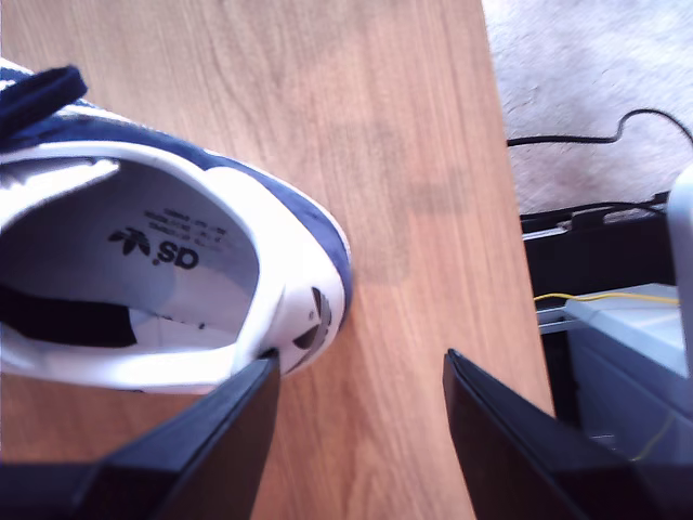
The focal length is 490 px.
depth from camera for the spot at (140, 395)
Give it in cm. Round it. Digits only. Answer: 24
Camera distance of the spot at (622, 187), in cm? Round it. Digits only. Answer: 101
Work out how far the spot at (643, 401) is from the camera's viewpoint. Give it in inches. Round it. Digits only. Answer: 24
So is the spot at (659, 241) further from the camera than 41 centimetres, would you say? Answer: Yep
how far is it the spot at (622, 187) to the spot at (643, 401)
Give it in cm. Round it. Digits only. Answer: 55
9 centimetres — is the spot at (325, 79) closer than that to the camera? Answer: Nope
